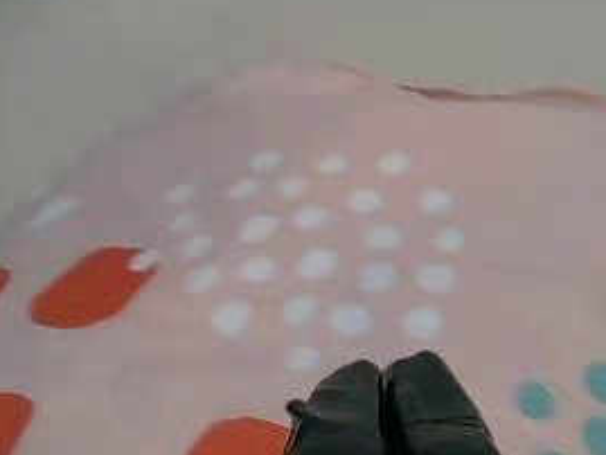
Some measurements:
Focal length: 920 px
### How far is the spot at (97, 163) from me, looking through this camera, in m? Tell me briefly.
About 0.428 m.

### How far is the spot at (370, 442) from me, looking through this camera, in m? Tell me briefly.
About 0.081 m.

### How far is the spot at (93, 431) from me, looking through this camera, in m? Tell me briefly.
About 0.283 m.

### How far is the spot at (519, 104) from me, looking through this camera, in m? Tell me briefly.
About 0.408 m.

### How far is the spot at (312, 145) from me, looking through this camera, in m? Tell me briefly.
About 0.387 m.

